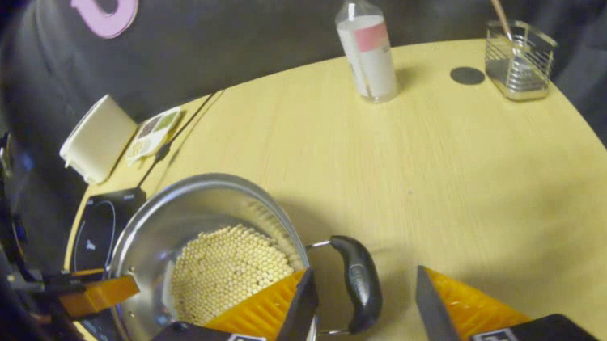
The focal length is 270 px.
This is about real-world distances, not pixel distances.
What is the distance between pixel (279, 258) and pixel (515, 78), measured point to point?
14.5 inches.
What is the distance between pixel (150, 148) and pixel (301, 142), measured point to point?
15.2 inches.
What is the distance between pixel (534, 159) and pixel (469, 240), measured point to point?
5.3 inches.
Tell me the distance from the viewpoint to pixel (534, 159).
7.8 inches.
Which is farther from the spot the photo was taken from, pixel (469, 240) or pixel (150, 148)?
Pixel (150, 148).
